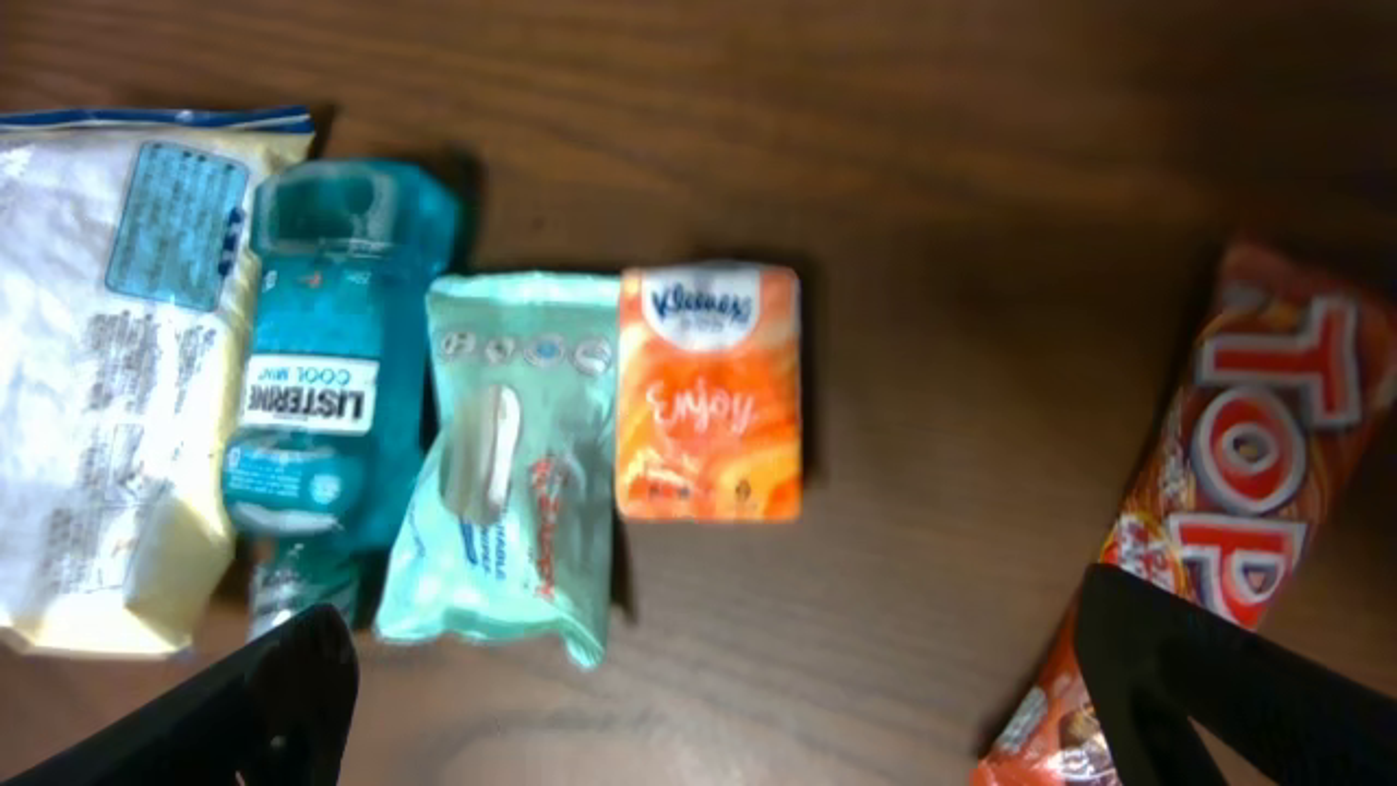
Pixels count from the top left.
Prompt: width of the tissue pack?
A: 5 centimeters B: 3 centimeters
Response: A

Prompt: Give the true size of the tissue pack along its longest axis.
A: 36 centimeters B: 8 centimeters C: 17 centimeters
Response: B

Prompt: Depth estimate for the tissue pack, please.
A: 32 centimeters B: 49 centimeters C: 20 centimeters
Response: C

